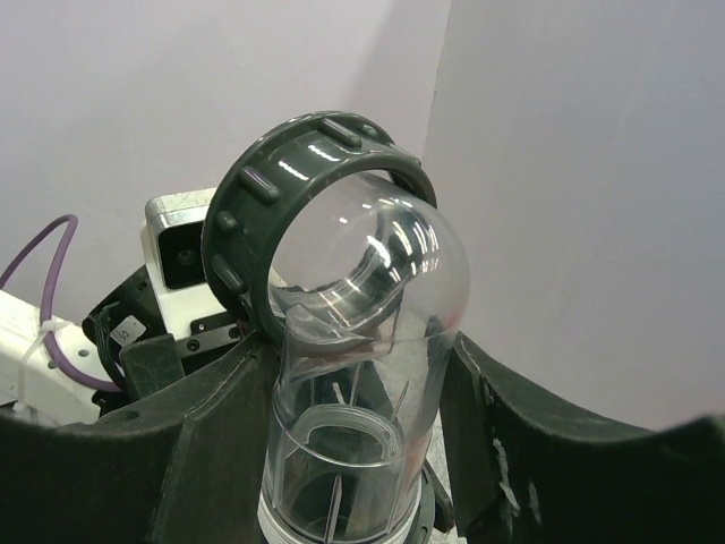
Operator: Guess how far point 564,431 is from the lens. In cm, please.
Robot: 6.3 cm
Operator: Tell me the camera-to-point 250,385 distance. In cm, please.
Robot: 10.7 cm
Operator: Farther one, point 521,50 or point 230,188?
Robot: point 521,50
